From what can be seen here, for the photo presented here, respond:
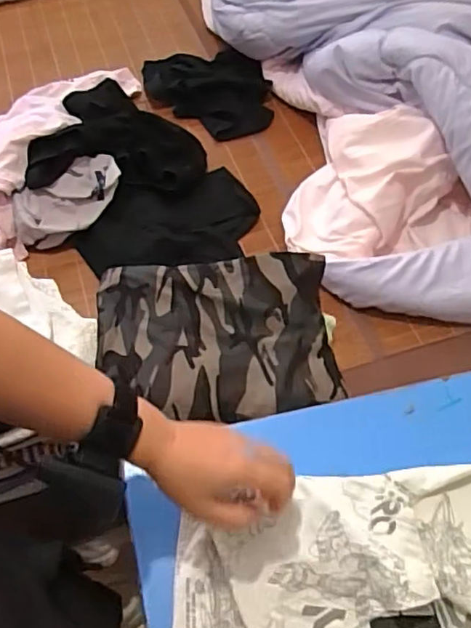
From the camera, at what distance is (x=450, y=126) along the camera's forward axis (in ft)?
3.536

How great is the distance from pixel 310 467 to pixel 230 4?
1.148 meters

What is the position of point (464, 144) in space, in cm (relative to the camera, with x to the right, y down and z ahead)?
(40.0, -30.3, 105.6)

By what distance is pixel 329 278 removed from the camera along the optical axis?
3.498 feet

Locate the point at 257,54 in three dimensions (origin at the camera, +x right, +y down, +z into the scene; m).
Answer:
(0.053, -0.635, 1.384)

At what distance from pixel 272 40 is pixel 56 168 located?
23.08 inches

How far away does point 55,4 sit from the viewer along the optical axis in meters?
1.656

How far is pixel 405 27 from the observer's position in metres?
1.126

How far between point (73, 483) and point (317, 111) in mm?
1086

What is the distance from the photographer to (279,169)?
4.264 ft

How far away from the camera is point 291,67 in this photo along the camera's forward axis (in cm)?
141.9

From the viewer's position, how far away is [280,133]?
135.7 cm

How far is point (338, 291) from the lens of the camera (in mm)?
1079

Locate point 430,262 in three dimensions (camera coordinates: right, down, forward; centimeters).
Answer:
(33.4, -9.4, 105.2)

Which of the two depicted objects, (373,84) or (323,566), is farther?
(373,84)

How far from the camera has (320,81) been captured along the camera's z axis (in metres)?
1.228

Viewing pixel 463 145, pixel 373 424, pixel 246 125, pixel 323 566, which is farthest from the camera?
pixel 246 125

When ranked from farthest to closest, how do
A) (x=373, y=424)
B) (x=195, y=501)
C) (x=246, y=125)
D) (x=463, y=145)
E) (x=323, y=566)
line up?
(x=246, y=125)
(x=463, y=145)
(x=373, y=424)
(x=323, y=566)
(x=195, y=501)

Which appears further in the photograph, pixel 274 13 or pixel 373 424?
pixel 274 13

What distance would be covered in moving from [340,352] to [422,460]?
46.5cm

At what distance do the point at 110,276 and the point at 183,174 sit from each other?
44.4cm

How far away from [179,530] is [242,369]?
0.962 ft
